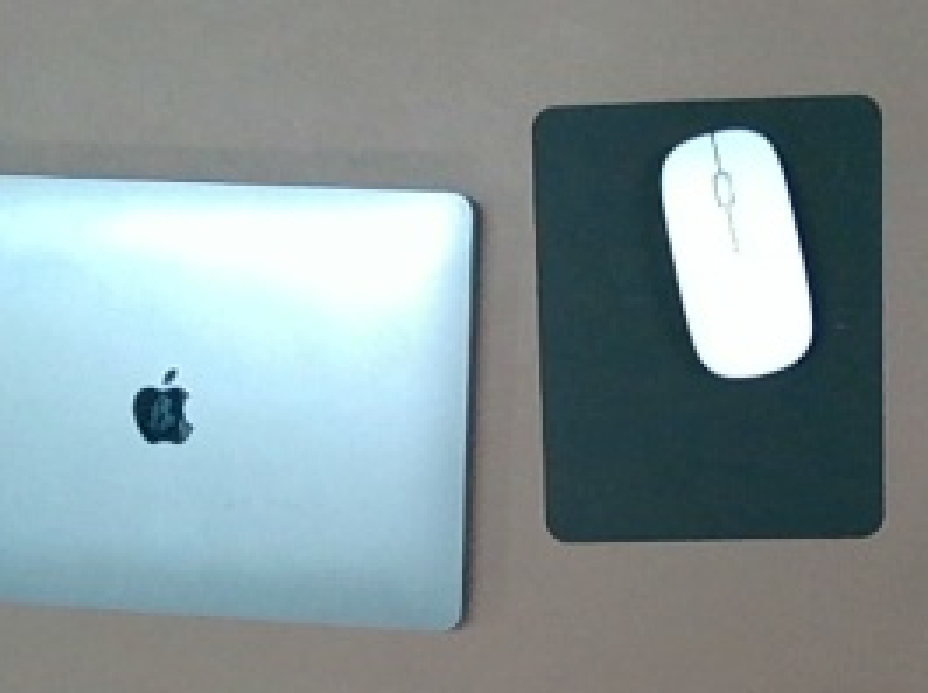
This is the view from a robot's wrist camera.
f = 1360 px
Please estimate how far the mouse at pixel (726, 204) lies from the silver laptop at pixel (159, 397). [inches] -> Just about 11.5 inches.
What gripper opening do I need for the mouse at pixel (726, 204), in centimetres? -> That'd be about 5.9 centimetres.
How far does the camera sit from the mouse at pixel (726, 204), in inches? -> About 24.3 inches.
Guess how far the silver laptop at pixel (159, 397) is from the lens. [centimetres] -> I'd estimate 66.5 centimetres.
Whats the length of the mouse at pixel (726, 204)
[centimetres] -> I make the mouse at pixel (726, 204) about 11.4 centimetres.
